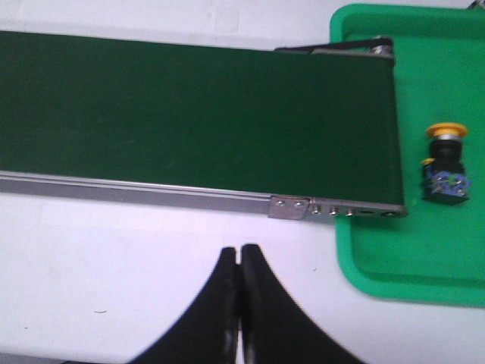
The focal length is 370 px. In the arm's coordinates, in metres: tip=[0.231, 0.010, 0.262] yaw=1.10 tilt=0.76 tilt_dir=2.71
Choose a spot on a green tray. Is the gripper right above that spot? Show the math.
Green tray: pixel (425, 255)
Where the gripper would land: (258, 312)
Offset right in the picture ≈ 0.159 m
Offset up in the picture ≈ 0.049 m
Picture right, in the arm's axes = (cos(yaw), sin(yaw)) = (cos(1.10), sin(1.10)) = (0.454, 0.891)
Picture up, in the arm's axes = (-sin(yaw), cos(yaw)) = (-0.891, 0.454)
Move = offset right × picture right + offset up × picture up = 0.159 × (0.454, 0.891) + 0.049 × (-0.891, 0.454) = (0.029, 0.164) m
New position = tip + move = (0.231, 0.010) + (0.029, 0.164) = (0.260, 0.174) m
Distance to move = √(0.029² + 0.164²) = 0.167 m
Lined up (within 0.02 m)? 0.167 ≥ 0.02, so no
